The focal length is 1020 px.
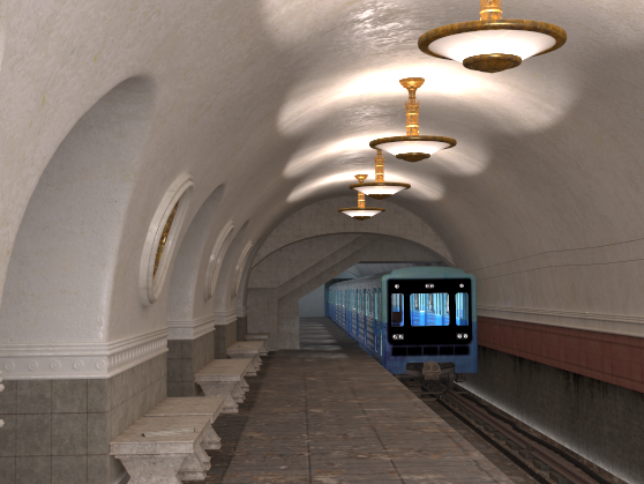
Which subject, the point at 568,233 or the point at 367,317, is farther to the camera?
the point at 367,317

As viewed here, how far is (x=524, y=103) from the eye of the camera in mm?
11786

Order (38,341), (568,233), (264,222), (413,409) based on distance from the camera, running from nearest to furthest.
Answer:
(38,341)
(413,409)
(568,233)
(264,222)

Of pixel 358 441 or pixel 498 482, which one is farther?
pixel 358 441

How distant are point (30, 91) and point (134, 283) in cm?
425

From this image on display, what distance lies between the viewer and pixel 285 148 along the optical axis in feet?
45.8

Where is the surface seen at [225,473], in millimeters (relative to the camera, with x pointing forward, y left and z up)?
(9011, 842, -2022)

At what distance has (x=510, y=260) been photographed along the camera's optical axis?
1939 cm

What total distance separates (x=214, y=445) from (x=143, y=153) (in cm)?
426

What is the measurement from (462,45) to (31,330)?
12.0ft

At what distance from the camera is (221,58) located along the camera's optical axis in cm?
724

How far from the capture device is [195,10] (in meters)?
5.88

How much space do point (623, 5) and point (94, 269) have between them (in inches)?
177

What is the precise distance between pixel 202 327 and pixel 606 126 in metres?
6.64

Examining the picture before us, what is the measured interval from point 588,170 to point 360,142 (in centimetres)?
503

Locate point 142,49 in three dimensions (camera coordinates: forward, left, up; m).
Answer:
(5.53, 0.96, 1.04)

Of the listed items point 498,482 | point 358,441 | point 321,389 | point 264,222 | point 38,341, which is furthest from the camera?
point 264,222

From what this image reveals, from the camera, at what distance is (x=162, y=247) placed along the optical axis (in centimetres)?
943

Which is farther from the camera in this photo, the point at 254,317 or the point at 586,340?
the point at 254,317

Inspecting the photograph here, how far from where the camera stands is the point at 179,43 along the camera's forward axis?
609cm

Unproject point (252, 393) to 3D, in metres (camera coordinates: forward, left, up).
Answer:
(16.09, 1.09, -2.37)

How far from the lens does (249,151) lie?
39.2 feet

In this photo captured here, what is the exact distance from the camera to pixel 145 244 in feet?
28.0
